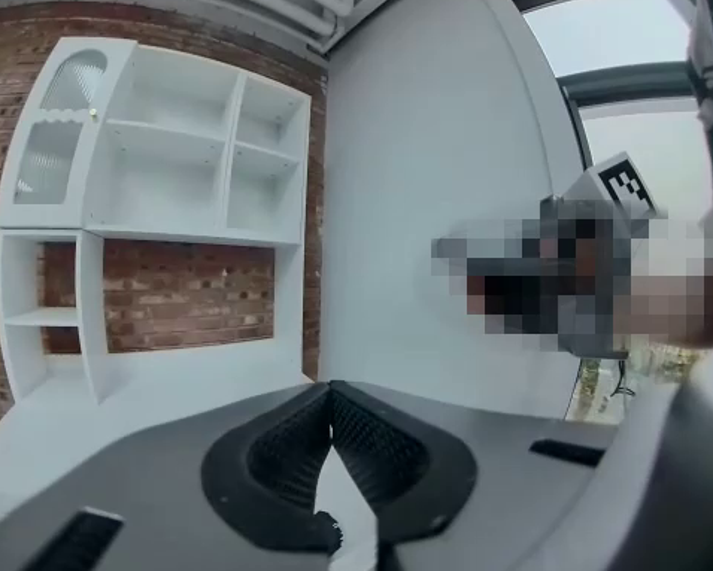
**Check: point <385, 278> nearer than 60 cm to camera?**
No.

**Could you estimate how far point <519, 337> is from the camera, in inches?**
23.8 in.

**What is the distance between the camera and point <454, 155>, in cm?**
68.1 cm.

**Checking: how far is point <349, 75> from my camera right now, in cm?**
96.5 cm.

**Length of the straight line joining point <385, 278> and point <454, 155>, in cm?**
52.4 cm.

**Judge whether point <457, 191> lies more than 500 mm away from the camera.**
Yes.

